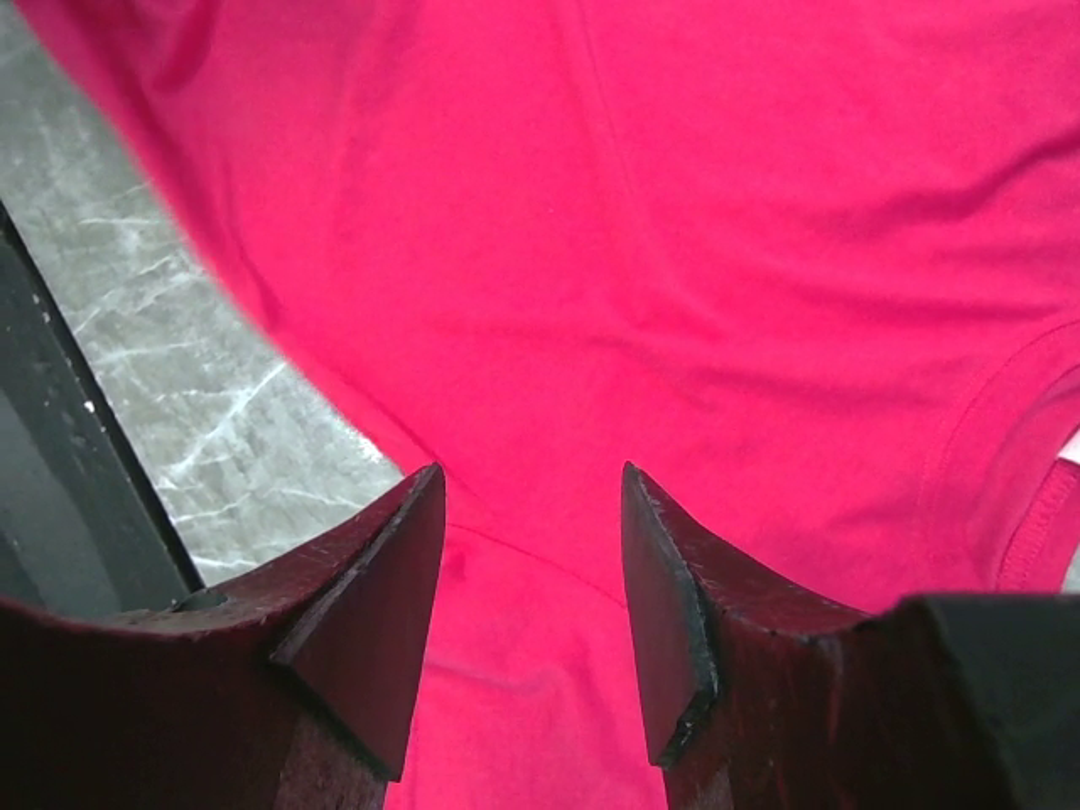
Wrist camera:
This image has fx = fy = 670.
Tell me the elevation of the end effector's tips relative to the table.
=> 164 millimeters.
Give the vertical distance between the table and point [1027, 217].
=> 16 millimeters.
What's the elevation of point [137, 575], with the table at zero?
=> 0 millimeters.
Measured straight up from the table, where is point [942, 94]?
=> 16 millimeters.
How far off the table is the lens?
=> 314 millimeters.
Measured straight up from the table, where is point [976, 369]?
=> 16 millimeters.
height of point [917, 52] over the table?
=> 16 millimeters.
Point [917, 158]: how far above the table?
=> 17 millimeters.
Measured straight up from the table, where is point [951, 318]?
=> 16 millimeters.
